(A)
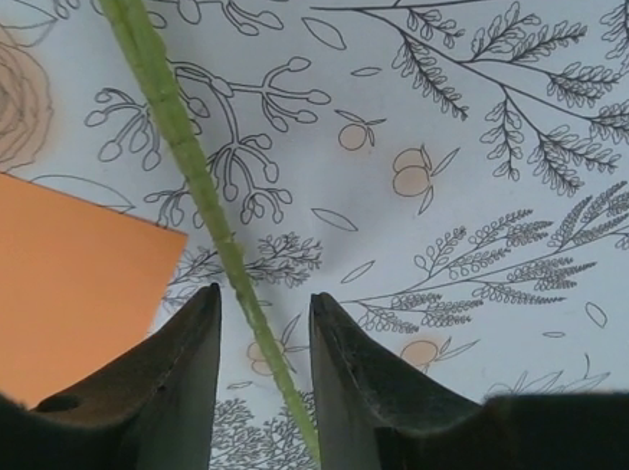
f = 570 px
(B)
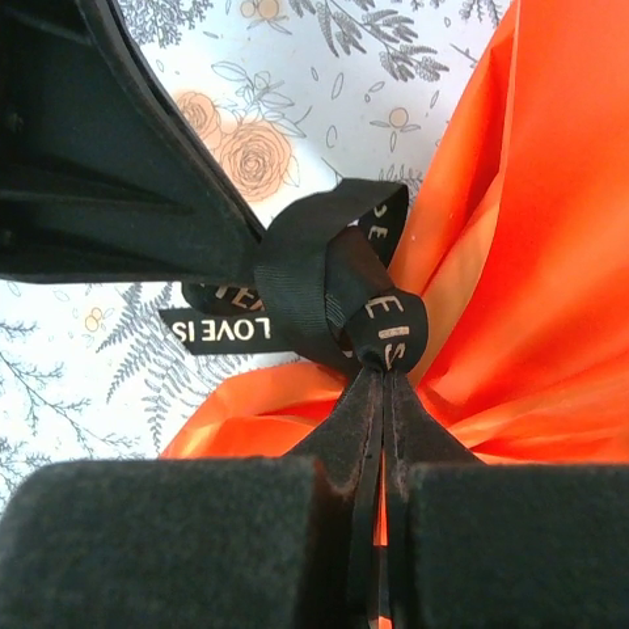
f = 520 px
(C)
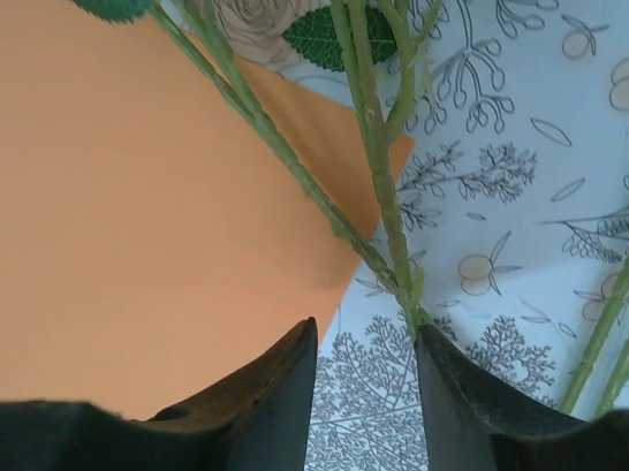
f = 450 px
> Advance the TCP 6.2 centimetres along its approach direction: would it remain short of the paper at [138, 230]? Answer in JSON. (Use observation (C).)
{"result": false}
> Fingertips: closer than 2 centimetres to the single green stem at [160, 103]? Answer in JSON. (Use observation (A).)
{"result": false}
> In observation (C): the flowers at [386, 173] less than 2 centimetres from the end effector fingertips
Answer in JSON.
{"result": false}
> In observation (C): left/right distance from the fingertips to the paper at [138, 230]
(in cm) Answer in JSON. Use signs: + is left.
{"left_cm": 8.0}
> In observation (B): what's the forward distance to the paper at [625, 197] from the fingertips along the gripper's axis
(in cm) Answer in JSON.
{"result_cm": 9.7}
